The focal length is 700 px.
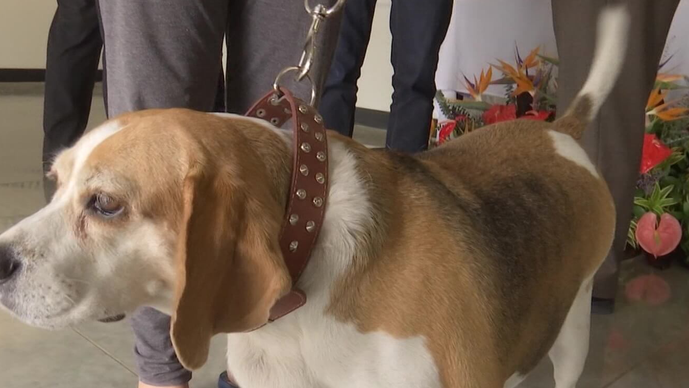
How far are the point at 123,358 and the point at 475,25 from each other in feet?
7.22

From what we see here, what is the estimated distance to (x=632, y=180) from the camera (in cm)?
207

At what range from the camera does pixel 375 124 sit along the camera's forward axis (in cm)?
591

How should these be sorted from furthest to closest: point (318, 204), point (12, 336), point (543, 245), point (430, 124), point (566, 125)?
point (430, 124) > point (12, 336) > point (566, 125) > point (543, 245) > point (318, 204)

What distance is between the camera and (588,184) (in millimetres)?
1308

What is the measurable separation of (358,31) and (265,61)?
45.1 inches

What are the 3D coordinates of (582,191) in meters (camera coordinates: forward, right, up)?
(1.28, 0.43, 0.00)

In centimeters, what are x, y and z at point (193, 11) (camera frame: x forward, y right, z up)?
(123, -26, 31)

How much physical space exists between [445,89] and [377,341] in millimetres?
2620

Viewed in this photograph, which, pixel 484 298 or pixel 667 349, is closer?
pixel 484 298

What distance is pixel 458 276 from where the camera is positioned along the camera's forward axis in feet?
3.06

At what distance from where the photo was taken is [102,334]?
1838 millimetres

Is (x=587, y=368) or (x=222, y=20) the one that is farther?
(x=587, y=368)

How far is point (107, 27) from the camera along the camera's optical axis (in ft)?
4.22

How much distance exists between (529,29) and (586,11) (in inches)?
46.6

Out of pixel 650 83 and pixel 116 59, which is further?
pixel 650 83

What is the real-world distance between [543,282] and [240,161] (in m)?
0.56

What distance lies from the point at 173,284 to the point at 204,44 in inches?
21.9

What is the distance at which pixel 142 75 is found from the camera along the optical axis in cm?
124

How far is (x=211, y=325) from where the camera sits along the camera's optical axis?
832 mm

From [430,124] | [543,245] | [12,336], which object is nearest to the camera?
[543,245]

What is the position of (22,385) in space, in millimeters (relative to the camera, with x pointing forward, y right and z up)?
(1587, -737, -437)

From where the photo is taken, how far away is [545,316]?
1.17 metres
